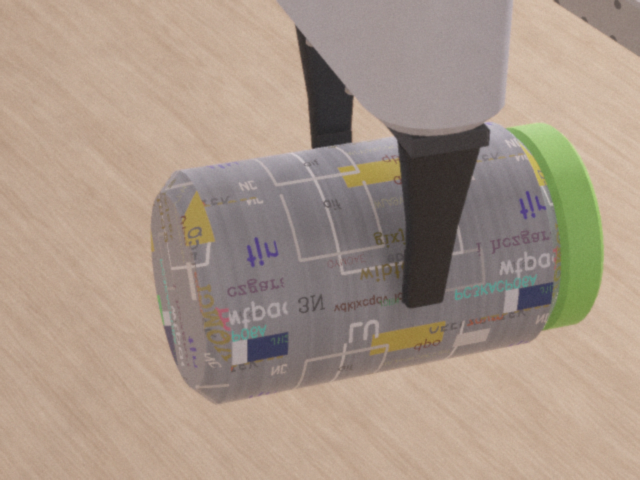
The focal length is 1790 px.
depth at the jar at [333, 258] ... 0.530 meters
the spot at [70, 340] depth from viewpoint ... 2.022 meters
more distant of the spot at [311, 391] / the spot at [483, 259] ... The spot at [311, 391]
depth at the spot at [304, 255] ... 0.528 meters
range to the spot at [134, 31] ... 2.490 meters
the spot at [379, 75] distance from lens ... 0.485 meters
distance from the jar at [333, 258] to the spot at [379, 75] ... 0.068 meters
